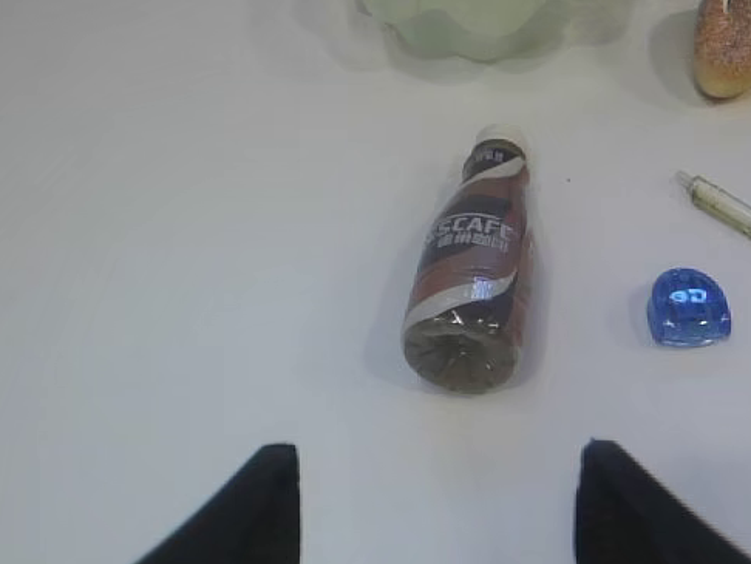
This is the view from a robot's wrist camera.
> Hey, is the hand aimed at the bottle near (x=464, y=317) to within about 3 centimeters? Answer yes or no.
no
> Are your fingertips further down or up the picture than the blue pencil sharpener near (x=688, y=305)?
down
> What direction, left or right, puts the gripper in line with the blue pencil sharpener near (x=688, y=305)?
right
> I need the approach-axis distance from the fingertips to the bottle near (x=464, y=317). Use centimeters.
roughly 20.3 centimeters
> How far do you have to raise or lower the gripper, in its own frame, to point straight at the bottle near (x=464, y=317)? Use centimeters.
5.4 centimeters down
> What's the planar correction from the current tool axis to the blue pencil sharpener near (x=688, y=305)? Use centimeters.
12.7 centimeters to the right, then 6.6 centimeters down
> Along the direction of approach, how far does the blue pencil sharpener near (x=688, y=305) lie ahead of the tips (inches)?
roughly 9.8 inches
